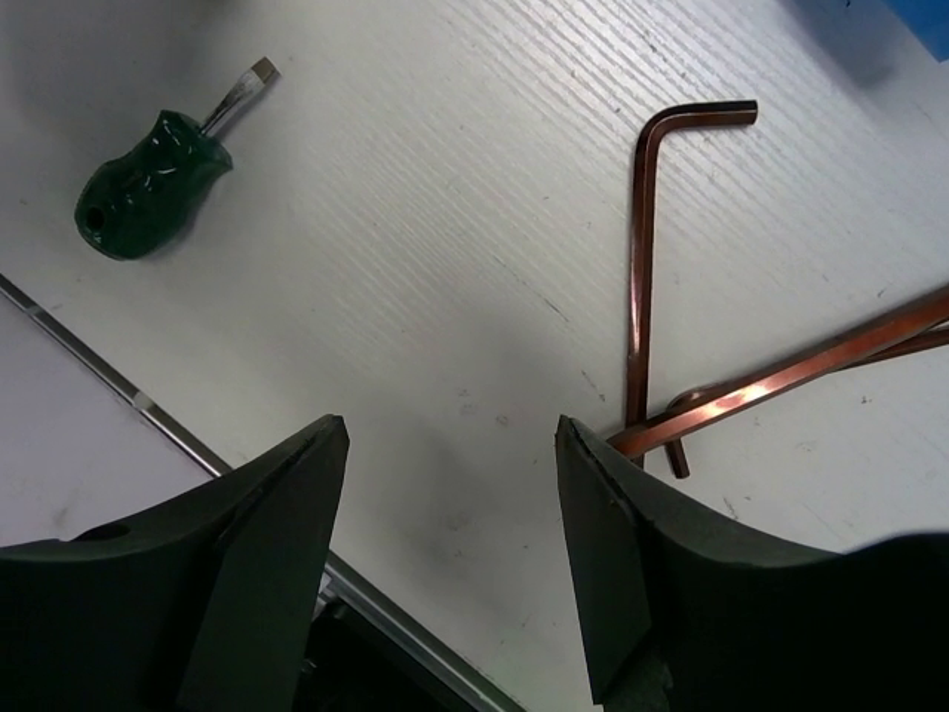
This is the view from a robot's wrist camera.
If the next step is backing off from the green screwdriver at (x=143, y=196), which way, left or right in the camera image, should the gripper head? right
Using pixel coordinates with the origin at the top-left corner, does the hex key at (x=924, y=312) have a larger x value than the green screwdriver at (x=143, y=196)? yes
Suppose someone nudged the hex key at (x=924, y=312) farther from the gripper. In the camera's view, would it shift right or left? right
